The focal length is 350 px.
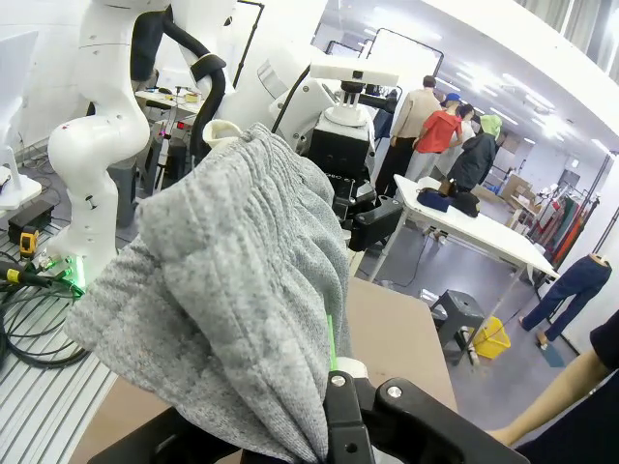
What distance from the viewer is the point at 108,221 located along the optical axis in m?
0.669

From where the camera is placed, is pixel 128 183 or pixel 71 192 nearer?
pixel 71 192

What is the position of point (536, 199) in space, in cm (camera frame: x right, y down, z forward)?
(332.8, -60.0, 435.0)

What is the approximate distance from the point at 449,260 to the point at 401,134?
156.5 cm

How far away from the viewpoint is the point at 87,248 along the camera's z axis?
0.657 m

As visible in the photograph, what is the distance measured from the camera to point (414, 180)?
3863 mm

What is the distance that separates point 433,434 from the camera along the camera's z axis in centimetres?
7.4

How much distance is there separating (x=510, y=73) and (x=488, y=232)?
10.476 feet

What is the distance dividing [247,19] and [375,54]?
234.0cm

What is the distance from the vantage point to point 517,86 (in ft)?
13.113

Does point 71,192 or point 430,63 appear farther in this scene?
point 430,63

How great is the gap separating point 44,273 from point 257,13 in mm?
2230

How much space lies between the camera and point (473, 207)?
2002mm

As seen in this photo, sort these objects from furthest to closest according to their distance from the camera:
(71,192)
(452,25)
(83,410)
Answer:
(452,25)
(71,192)
(83,410)

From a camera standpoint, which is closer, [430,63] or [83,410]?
[83,410]

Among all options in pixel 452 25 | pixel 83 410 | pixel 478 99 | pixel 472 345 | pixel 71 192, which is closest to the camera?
pixel 83 410

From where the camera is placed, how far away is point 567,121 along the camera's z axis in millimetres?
3873

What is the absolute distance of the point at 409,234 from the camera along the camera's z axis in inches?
150.13

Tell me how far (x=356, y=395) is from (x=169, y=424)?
5.2 centimetres

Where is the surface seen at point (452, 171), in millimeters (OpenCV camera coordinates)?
(1654, -797, 3762)

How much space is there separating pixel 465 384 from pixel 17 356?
90.18 inches

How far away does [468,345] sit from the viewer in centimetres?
209.6

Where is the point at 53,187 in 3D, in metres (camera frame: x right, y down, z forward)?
(-1.975, -0.415, 2.182)
